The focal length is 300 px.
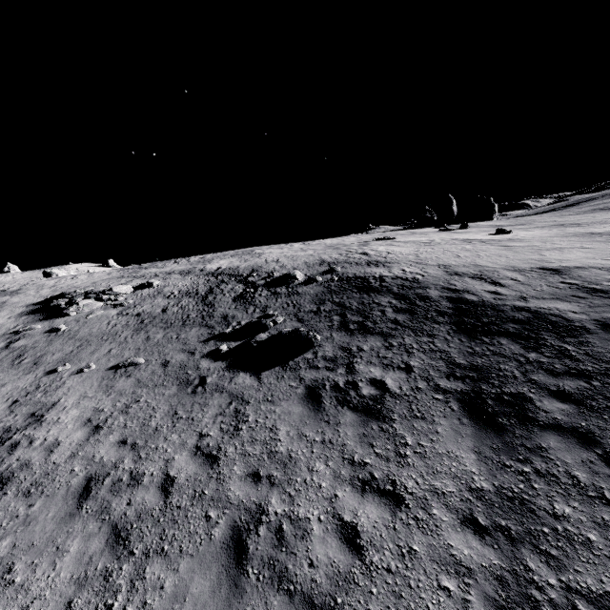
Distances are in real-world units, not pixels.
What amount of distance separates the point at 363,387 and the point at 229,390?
424 centimetres

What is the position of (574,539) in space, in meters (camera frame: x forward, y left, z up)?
(4.44, -3.92, -3.42)

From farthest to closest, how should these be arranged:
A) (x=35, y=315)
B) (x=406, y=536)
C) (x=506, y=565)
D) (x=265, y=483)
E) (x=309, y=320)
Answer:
(x=35, y=315)
(x=309, y=320)
(x=265, y=483)
(x=406, y=536)
(x=506, y=565)

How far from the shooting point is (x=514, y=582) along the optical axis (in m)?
4.15

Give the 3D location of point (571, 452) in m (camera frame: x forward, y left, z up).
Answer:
(5.75, -5.03, -2.78)

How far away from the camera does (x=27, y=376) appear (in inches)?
474

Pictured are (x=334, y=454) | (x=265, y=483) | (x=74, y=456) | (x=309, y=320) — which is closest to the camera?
(x=265, y=483)

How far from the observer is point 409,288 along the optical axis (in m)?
15.3

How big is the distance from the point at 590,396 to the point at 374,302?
8.44 m

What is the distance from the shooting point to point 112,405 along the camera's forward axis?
32.3 feet

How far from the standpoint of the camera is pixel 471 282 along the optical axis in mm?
14773

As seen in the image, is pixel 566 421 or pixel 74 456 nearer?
pixel 566 421

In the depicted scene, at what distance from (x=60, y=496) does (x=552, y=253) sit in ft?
79.3

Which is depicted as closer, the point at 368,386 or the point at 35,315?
the point at 368,386

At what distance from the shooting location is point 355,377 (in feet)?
30.2

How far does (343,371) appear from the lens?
31.7ft

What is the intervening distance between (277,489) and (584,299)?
12615 millimetres

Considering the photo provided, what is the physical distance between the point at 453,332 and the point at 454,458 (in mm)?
5620

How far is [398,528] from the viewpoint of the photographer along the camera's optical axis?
506 cm

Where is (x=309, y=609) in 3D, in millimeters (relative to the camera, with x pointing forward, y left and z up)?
(4266, -60, -4259)

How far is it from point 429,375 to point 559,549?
183 inches

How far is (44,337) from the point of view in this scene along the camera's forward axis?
15234mm

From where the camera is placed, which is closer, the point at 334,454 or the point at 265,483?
the point at 265,483
